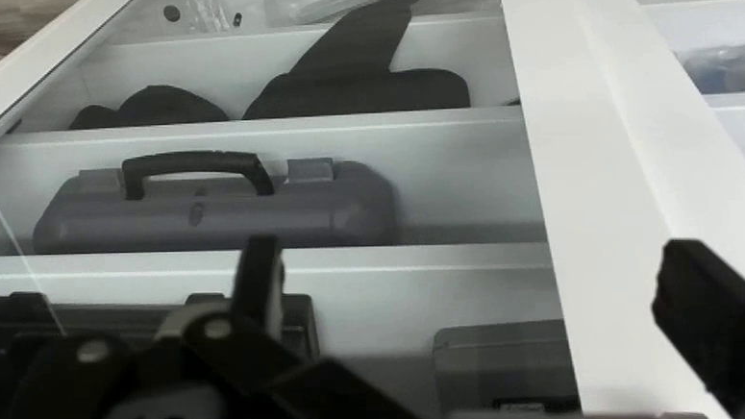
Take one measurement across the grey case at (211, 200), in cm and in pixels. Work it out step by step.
Physical span ≈ 33.3 cm
Endpoints: (48, 204), (394, 196)
Span in the image = √((394 - 48)² + (204 - 196)²) = 346 px
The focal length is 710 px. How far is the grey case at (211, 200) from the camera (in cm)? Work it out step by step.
Depth = focal length × physical span / span in the image = 710 × 33.3 / 346 = 68.3 cm
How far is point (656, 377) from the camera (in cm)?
30.1
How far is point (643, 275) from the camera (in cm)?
35.5
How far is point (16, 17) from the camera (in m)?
1.456
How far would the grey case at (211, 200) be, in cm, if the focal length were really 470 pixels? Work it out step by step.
Depth = focal length × physical span / span in the image = 470 × 33.3 / 346 = 45.2 cm
